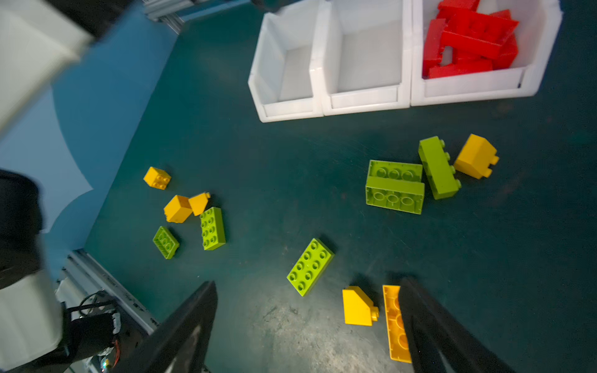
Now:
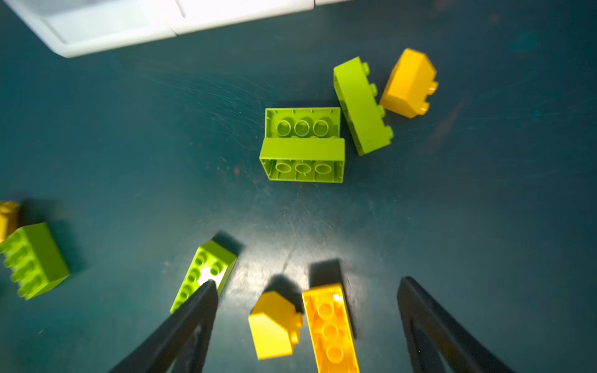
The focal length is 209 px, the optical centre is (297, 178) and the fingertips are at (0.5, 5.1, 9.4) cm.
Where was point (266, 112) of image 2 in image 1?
[370, 162]
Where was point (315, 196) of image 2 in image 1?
[398, 223]
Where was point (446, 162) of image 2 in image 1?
[510, 215]
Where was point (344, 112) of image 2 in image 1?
[425, 168]
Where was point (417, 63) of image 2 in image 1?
[479, 143]
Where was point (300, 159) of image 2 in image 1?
[391, 190]
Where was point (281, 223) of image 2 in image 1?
[370, 237]
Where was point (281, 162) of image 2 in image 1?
[378, 191]
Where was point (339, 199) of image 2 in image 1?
[416, 228]
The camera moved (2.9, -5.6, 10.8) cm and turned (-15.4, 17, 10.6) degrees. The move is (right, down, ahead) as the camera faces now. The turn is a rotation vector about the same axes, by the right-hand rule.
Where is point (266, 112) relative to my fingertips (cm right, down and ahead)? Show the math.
In image 1: (370, 162)
Lens distortion: small
Without the rotation = (370, 162) rotated by (15.4, -17, -10.6) degrees = (298, 97)
Disparity in x = 298 - 266 = 32 px
Pixels from centre = 298 - 297 = 1 px
Depth = (focal length * move right - pixels from centre * move ahead) / disparity = (209 * 2.9 - 1 * 10.8) / 32 = (606.1 - 10.8) / 32 = 595.3 / 32 = 18.6 cm
Right of the camera: about -2.8 cm
Down from the camera: about -5.5 cm
Offset = (right, down, depth) - fingertips = (-2.8, -5.5, 18.6) - (0.5, 5.1, 9.4) = (-3.3, -10.6, 9.2) cm
Between the fingers? no
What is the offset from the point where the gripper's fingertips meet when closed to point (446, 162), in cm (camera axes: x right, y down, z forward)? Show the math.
In image 1: (510, 215)
Lens distortion: small
Without the rotation = (510, 215) rotated by (15.4, -17, -10.6) degrees = (410, 129)
Disparity in x = 410 - 446 = -36 px
Pixels from centre = 410 - 297 = 113 px
Depth = (focal length * move right - pixels from centre * move ahead) / disparity = (209 * 2.9 - 113 * 10.8) / (-36) = (606.1 - 1220.4) / (-36) = -614.3 / (-36) = 17.1 cm
Right of the camera = (x - centre x) * depth / focal length = (446 - 297) * 17.1 / 209 = 12.2 cm
Down from the camera = (y - centre y) * depth / focal length = (162 - 178) * 17.1 / 209 = -1.3 cm
Offset = (right, down, depth) - fingertips = (12.2, -1.3, 17.1) - (0.5, 5.1, 9.4) = (11.7, -6.4, 7.7) cm
Between the fingers? no
